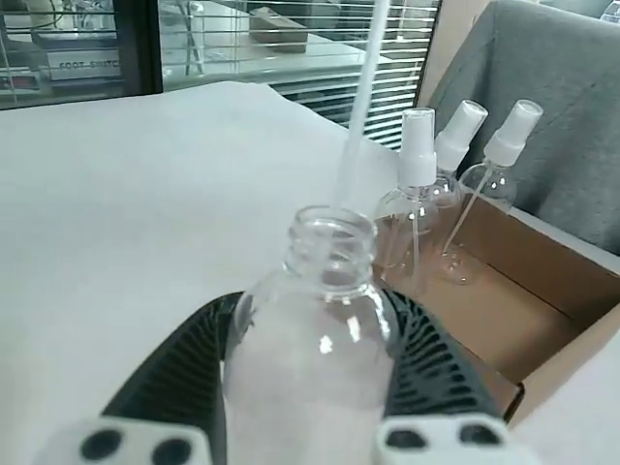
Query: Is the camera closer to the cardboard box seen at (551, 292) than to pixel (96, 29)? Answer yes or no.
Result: yes
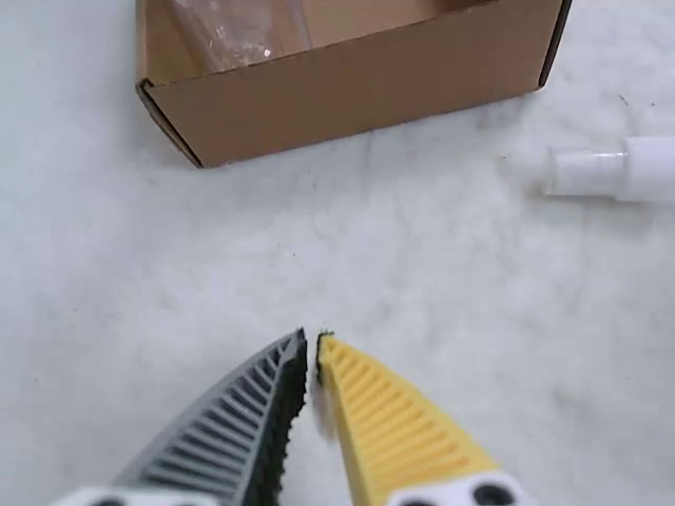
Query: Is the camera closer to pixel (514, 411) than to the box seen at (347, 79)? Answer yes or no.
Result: yes
